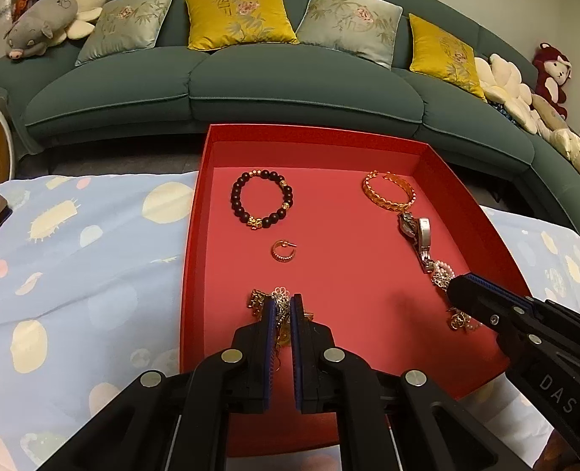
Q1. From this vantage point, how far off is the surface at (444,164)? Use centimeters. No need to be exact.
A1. 24cm.

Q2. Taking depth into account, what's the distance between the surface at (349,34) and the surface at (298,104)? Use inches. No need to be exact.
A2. 21in.

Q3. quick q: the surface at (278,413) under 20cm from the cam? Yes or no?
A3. Yes.

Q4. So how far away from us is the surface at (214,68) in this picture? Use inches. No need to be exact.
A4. 24in.

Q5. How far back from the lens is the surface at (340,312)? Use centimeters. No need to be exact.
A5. 17cm.

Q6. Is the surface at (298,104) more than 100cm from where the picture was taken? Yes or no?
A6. No.

